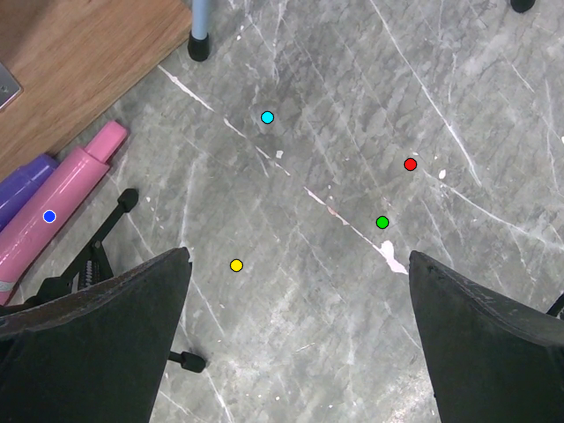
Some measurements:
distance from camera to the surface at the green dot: 31.8 cm
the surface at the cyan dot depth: 35.0 cm
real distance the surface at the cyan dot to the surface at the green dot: 14.0 cm
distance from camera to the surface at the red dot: 32.0 cm
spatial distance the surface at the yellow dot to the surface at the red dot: 17.5 cm
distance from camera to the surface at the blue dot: 34.8 cm
